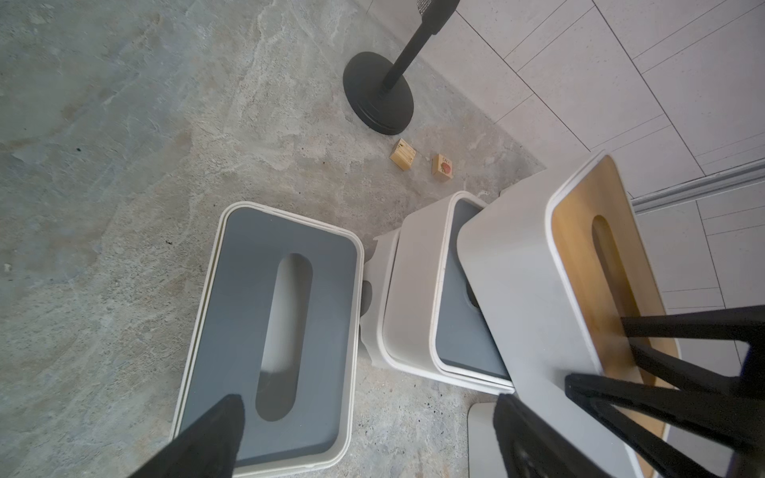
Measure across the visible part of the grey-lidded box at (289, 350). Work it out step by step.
Physical size ≈ 12.3 cm
Edge pixels: (194, 328), (355, 366)
Apparent size = √((355 - 194)² + (366 - 328)²) = 165 px
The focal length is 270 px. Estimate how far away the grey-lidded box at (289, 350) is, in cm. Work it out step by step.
Distance = focal length × physical size / apparent size = 270 × 12.3 / 165 = 20.1 cm
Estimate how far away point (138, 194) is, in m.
0.222
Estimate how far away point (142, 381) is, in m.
0.199
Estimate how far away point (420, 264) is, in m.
0.195
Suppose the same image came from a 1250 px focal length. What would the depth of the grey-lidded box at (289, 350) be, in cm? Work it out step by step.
Distance = focal length × physical size / apparent size = 1250 × 12.3 / 165 = 93.2 cm
